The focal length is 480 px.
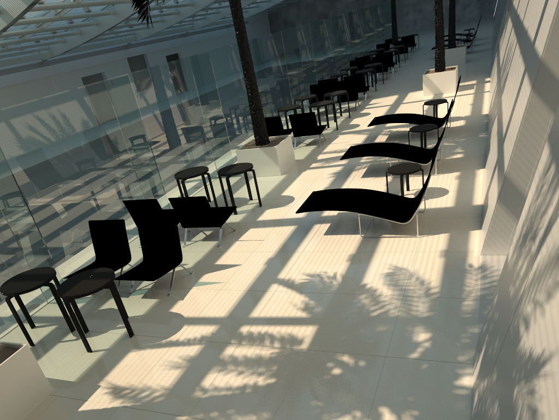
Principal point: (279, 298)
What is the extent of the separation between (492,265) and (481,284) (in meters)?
0.47

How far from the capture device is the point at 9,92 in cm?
1924

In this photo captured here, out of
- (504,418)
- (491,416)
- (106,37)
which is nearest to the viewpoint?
(504,418)

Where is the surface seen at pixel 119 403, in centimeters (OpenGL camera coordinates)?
(-162, -106, -482)

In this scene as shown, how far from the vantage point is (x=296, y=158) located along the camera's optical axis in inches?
460

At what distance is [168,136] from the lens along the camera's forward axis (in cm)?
966

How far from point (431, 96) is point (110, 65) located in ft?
56.0

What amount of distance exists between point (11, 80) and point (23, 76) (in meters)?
0.65

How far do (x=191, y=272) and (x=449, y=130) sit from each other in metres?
7.74

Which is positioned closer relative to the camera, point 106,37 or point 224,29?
point 106,37

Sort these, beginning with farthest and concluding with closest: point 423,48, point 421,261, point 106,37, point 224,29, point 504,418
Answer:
point 224,29
point 423,48
point 106,37
point 421,261
point 504,418

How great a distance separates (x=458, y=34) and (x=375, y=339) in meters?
27.5

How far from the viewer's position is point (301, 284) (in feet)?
20.5

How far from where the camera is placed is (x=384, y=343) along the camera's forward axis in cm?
488

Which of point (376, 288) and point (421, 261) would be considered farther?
point (421, 261)

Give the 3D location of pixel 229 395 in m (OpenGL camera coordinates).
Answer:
(-0.48, -0.94, -4.61)

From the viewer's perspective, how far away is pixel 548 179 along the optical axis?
9.92 feet

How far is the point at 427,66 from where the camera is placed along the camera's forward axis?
21.0m

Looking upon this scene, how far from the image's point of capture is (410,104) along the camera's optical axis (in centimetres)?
1471

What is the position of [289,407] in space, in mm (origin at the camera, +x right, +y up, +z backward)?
(92, -989, -4326)

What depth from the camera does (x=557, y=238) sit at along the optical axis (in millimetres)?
2471

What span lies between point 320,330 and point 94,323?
312 centimetres

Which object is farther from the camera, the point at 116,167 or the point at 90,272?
the point at 116,167
